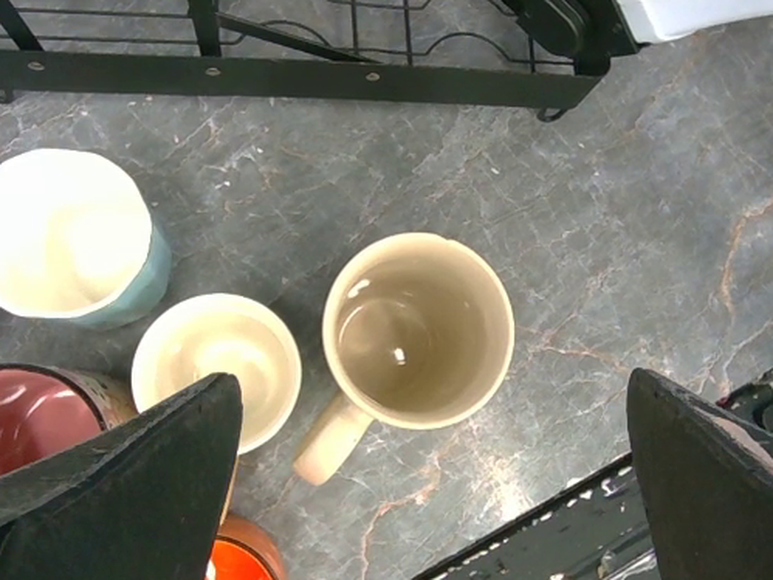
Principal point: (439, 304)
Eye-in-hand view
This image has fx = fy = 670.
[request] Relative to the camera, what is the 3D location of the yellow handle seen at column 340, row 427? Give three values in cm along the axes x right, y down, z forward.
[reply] (-4.7, 5.7, 31.4)
